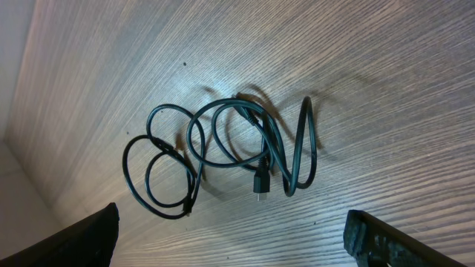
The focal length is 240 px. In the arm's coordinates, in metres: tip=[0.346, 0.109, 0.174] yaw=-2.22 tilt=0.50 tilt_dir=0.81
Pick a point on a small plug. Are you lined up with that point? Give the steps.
Small plug: pixel (261, 176)
Spot straight below the gripper: (323, 108)
Offset right in the image ≈ -0.056 m
Offset up in the image ≈ -0.088 m
Image right, in the arm's axes = (cos(yaw), sin(yaw)) = (cos(-2.22), sin(-2.22)) = (-0.605, -0.797)
Image up, in the arm's axes = (-sin(yaw), cos(yaw)) = (0.797, -0.605)
Move = offset right * image right + offset up * image up = -0.056 * (-0.605, -0.797) + (-0.088) * (0.797, -0.605) = (-0.036, 0.098) m
New position = tip + move = (0.346, 0.109) + (-0.036, 0.098) = (0.310, 0.207) m
Length of the move = sqrt((-0.036)^2 + 0.098^2) = 0.104 m
Lined up (within 0.02 m)? 0.104 >= 0.02, so no
